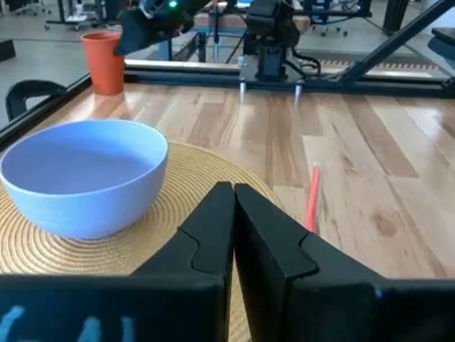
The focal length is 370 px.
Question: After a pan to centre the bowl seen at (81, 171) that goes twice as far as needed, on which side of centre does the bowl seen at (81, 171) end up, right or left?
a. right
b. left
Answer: a.

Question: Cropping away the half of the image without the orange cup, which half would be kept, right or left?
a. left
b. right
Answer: a.

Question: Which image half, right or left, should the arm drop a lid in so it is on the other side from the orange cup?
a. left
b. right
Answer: b.

